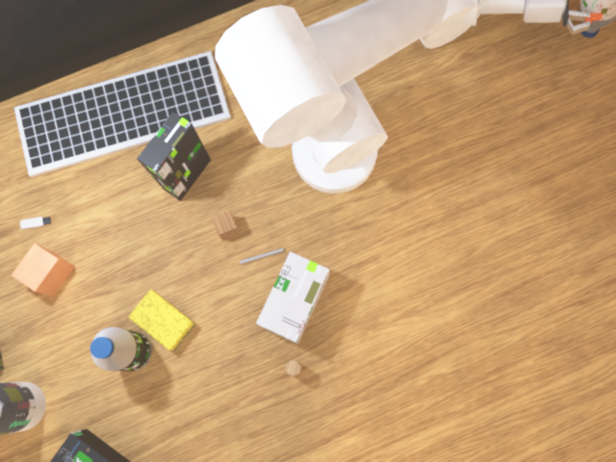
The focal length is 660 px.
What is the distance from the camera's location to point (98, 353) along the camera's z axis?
35.92 inches

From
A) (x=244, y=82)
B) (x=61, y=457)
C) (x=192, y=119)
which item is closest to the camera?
(x=244, y=82)

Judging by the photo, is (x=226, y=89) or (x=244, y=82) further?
(x=226, y=89)

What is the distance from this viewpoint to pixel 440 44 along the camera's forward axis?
1.156 m

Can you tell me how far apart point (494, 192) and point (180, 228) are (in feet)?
1.752

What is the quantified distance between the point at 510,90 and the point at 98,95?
2.360ft

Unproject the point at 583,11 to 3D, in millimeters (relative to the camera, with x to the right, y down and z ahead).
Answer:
(452, -361, 1081)

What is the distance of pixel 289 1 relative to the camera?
119.7 centimetres

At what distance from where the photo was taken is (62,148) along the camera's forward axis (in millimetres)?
1133

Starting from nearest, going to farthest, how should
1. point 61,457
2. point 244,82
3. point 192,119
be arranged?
point 244,82
point 61,457
point 192,119

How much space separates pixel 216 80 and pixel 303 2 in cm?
21.9

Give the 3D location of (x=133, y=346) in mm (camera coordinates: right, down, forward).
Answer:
(-255, 168, 963)

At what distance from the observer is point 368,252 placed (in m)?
1.097

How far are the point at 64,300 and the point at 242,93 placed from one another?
1.826 feet

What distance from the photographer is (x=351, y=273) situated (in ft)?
3.578

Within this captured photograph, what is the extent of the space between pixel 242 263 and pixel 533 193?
1.654ft

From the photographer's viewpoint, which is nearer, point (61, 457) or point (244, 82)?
point (244, 82)

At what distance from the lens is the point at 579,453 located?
40.32 inches

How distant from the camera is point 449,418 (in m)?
1.039

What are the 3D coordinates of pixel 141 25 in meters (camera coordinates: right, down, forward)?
(-0.297, -0.365, 1.172)

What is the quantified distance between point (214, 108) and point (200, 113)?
2.5 centimetres

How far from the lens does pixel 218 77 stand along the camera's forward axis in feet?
3.813

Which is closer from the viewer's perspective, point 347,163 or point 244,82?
point 244,82
